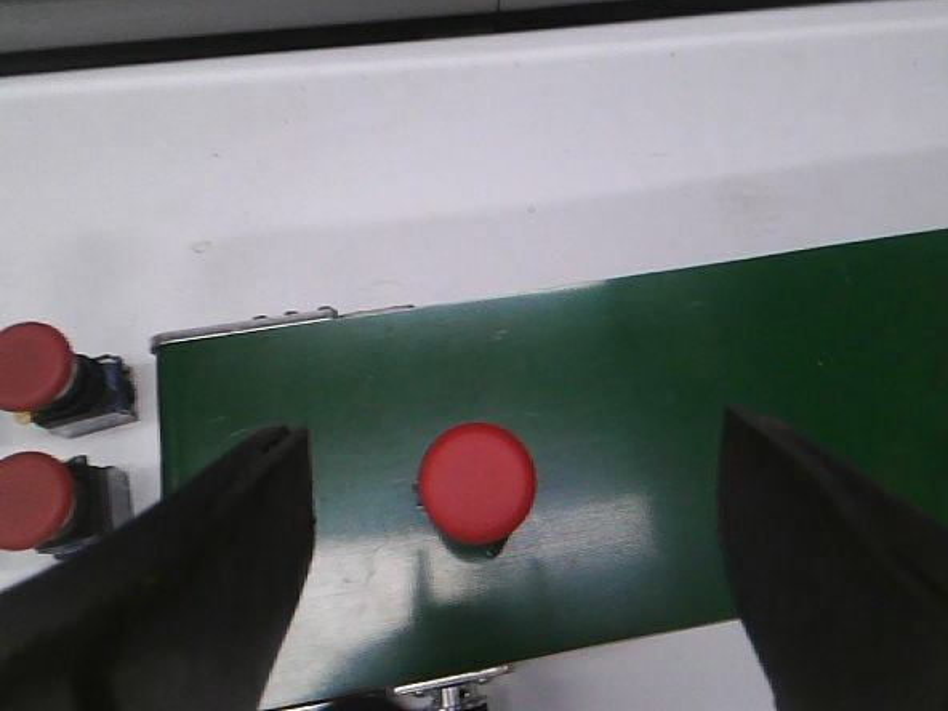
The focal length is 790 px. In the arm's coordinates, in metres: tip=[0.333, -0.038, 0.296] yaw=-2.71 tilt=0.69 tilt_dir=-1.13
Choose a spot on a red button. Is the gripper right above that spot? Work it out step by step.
Red button: at (478, 479)
Spot straight below the gripper: (499, 548)
Gap right in the image ≈ -0.008 m
Gap up in the image ≈ 0.020 m
Image right, in the arm's axes = (cos(yaw), sin(yaw)) = (cos(-2.71), sin(-2.71)) = (-0.908, -0.418)
Image up, in the arm's axes = (-sin(yaw), cos(yaw)) = (0.418, -0.908)
Move = gap right * image right + gap up * image up = -0.008 * (-0.908, -0.418) + 0.020 * (0.418, -0.908) = (0.016, -0.015) m
Goal = tip + move = (0.333, -0.038) + (0.016, -0.015) = (0.349, -0.053) m
Distance to move = sqrt(0.016^2 + (-0.015)^2) = 0.022 m
Lined up (within 0.02 m)? 0.022 >= 0.02, so no
